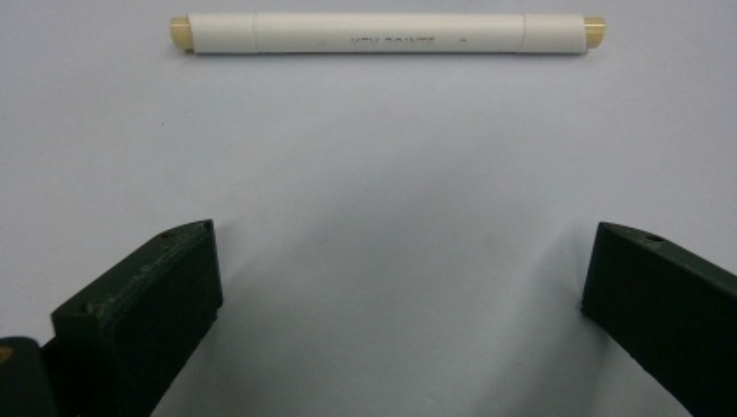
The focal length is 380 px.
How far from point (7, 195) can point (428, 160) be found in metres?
0.127

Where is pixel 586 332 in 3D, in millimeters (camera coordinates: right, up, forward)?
(55, -31, 94)

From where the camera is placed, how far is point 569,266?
4.01 inches

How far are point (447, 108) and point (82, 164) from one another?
0.387 feet

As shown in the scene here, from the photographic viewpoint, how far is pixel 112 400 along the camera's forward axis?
5.4 cm

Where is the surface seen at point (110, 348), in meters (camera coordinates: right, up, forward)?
(-0.037, -0.020, 0.053)

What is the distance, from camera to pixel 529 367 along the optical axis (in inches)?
3.58

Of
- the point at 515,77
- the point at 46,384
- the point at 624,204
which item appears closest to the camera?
the point at 46,384

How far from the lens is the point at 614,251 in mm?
77

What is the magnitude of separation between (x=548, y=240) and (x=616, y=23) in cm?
10.0

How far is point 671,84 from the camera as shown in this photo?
0.130m

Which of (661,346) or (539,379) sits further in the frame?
(539,379)

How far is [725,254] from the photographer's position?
10.3 centimetres

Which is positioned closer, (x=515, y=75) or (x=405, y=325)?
(x=405, y=325)

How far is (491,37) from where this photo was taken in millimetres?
128

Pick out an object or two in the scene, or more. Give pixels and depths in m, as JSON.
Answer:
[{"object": "white marker", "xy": [388, 32], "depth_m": 0.127}]

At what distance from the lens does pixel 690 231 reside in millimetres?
106

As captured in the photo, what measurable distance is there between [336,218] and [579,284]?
0.068m
